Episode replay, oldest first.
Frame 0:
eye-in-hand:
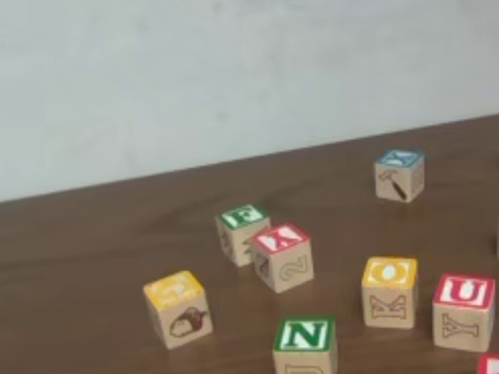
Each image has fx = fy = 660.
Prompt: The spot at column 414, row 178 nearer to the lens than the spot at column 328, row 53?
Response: yes

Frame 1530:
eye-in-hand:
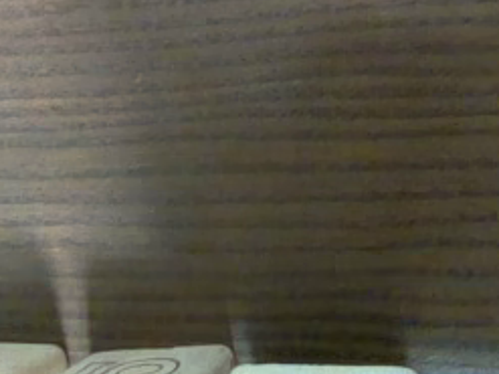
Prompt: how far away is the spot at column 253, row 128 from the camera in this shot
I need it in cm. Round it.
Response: 12 centimeters

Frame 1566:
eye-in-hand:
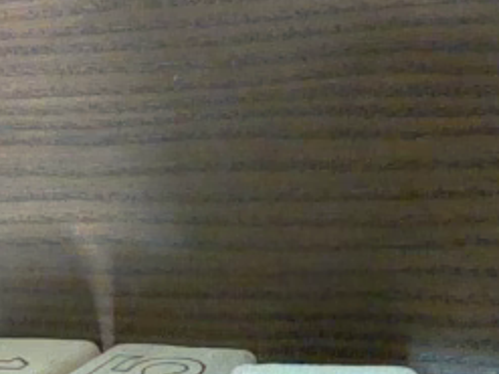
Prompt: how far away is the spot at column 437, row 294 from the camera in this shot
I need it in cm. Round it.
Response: 11 centimeters

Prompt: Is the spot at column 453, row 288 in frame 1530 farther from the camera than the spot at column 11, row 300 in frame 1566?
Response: no

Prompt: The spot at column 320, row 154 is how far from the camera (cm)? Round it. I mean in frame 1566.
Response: 12 centimeters

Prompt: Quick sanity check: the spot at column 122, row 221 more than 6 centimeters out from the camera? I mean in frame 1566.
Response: yes

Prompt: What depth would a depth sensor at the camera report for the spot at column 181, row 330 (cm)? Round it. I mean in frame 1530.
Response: 13 centimeters

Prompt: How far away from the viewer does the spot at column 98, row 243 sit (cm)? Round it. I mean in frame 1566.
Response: 13 centimeters

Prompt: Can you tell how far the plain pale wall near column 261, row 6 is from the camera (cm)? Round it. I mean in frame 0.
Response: 59 centimeters

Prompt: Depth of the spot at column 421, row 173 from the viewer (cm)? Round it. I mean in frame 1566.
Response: 11 centimeters

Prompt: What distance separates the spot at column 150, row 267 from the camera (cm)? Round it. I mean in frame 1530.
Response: 13 centimeters

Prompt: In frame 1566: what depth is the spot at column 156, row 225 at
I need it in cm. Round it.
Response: 13 centimeters

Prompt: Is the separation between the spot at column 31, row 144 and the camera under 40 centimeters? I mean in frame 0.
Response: no

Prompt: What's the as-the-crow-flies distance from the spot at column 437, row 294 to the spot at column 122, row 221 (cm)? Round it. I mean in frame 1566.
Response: 6 centimeters

